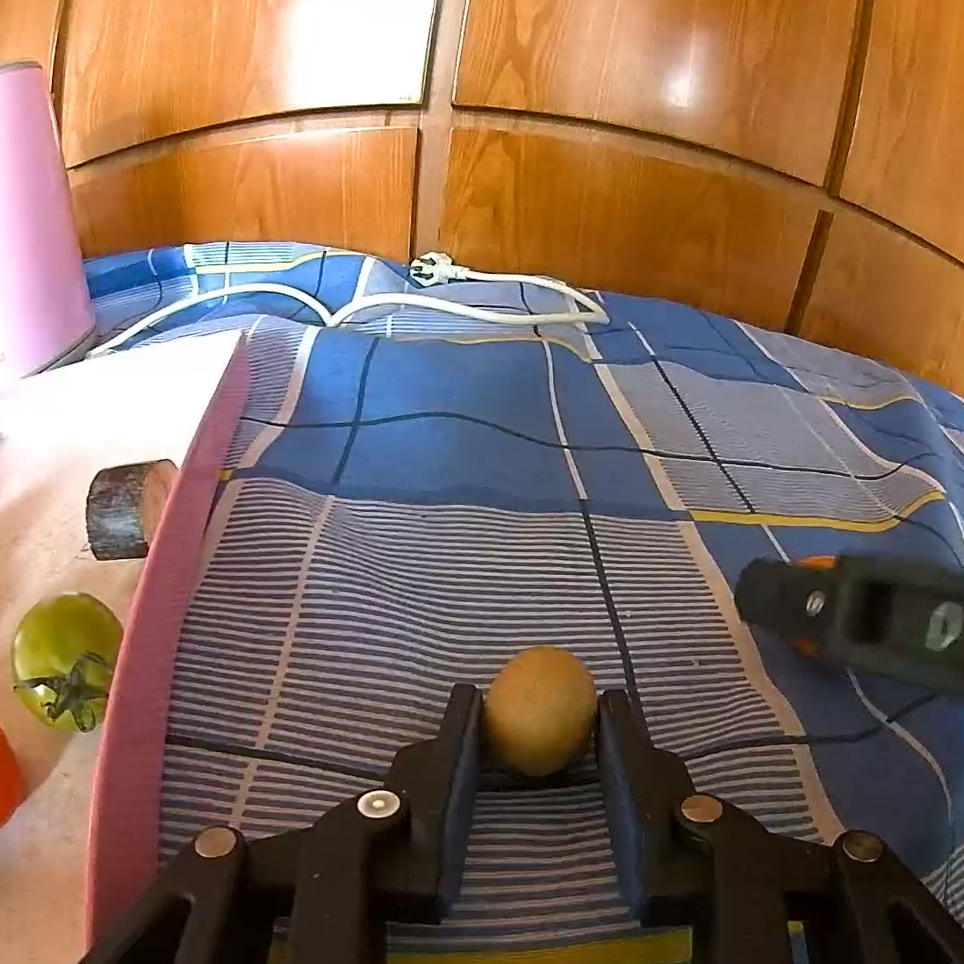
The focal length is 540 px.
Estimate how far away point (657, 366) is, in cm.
31.9
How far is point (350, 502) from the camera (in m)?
0.183
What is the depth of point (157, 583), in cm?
10.6
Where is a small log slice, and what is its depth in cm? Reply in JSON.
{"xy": [124, 521], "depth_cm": 11.6}
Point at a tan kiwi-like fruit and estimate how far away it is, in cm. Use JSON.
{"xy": [541, 710], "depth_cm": 10.8}
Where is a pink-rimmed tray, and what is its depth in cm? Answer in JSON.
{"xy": [146, 653], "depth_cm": 9.5}
